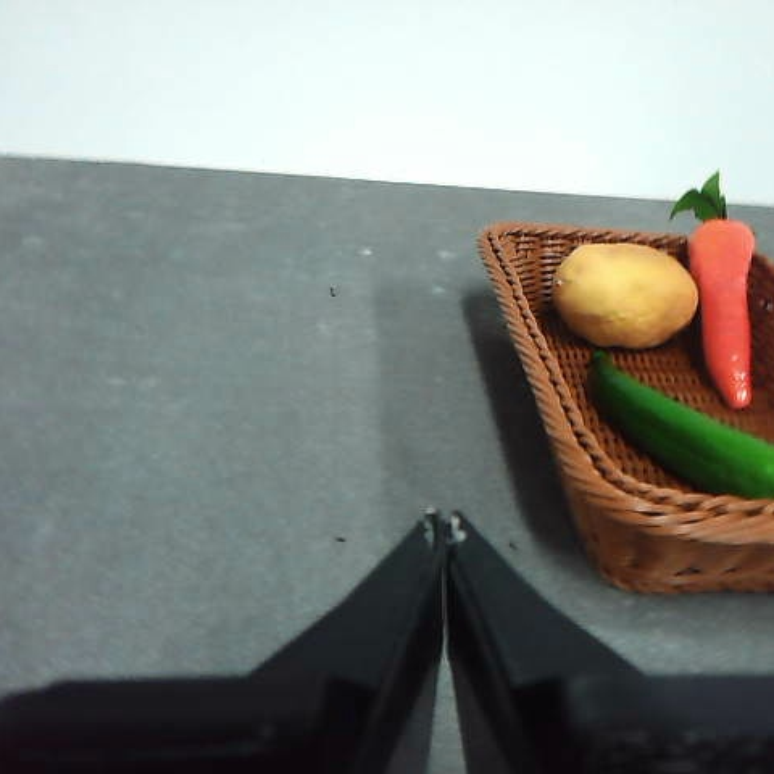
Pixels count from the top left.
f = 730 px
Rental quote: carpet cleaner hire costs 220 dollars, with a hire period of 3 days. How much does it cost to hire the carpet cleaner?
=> Hiring the carpet cleaner costs 220 dollars.
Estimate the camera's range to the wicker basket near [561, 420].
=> Measured from the camera, the wicker basket near [561, 420] is 288 millimeters away.
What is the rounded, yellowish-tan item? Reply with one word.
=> Potato
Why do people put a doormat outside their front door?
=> A doormat lets people wipe dirt and water off their shoes before going inside.
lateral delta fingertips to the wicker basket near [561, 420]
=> The lateral shift required before the jaws line up with the wicker basket near [561, 420] is 46 millimeters to the right.
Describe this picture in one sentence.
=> A closed black gripper points over a grey surface beside a brown woven basket holding a potato, a carrot and a long green vegetable.
